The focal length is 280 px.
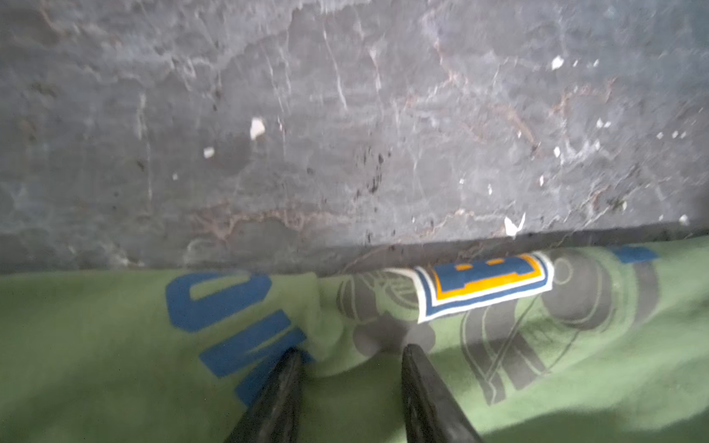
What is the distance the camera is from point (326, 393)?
0.314ft

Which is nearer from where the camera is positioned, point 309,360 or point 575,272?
point 309,360

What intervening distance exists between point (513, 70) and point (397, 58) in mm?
57

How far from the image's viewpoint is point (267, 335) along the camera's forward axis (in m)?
0.089

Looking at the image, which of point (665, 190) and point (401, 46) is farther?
point (665, 190)

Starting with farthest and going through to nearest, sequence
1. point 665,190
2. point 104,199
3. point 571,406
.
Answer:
1. point 665,190
2. point 571,406
3. point 104,199

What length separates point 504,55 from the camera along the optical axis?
0.123 metres

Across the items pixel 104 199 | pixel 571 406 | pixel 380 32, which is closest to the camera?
pixel 104 199

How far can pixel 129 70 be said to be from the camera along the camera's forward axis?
0.082 metres

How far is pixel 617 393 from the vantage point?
0.132 metres

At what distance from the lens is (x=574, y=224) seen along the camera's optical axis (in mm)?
138

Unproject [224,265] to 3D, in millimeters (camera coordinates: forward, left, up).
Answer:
(92, 42, -13)

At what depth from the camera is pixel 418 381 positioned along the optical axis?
78mm

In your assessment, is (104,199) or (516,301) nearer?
(104,199)

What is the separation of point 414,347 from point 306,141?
0.242 ft

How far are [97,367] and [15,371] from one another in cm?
1.6

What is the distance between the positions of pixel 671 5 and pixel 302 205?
233 millimetres

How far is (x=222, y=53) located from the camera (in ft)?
0.293

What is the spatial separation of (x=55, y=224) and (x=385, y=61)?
0.116m

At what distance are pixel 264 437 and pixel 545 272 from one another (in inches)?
4.61

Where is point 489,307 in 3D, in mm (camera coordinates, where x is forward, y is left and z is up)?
(114, -53, -32)

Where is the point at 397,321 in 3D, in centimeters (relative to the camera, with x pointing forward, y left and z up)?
(10.2, -1.5, -3.3)

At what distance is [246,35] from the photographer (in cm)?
9.1
